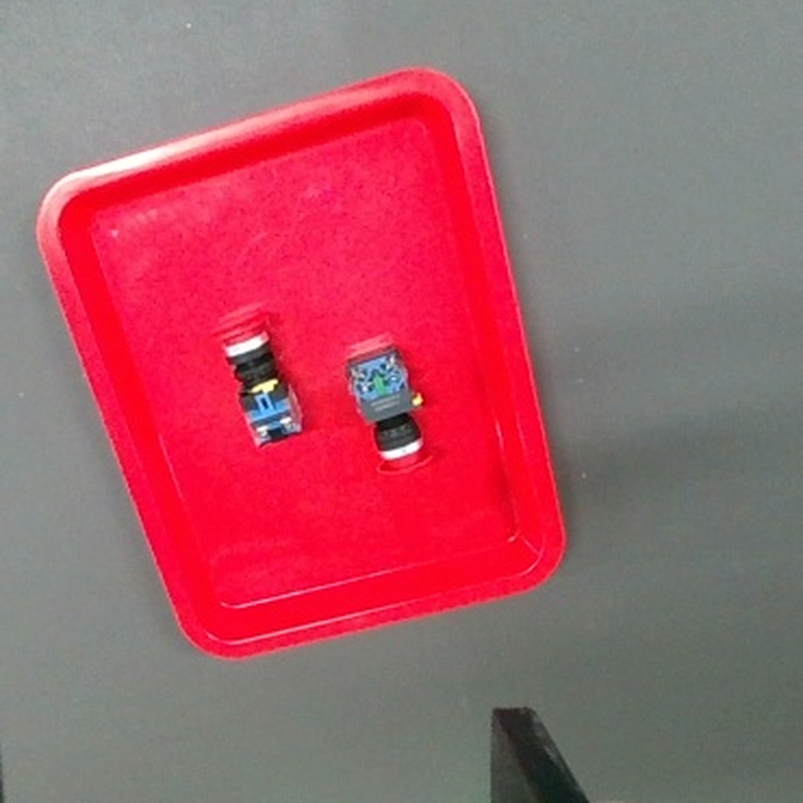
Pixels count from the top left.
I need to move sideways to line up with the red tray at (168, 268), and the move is 2.9 in to the left.
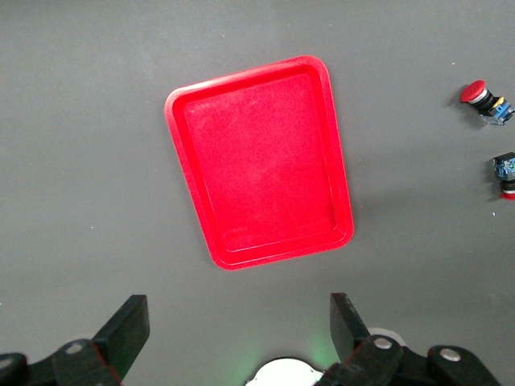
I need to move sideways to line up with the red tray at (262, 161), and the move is 0.6 in to the right.
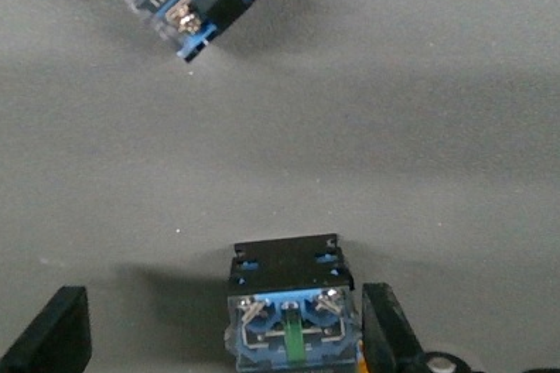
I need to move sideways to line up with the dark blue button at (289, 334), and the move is 0.7 in to the right.
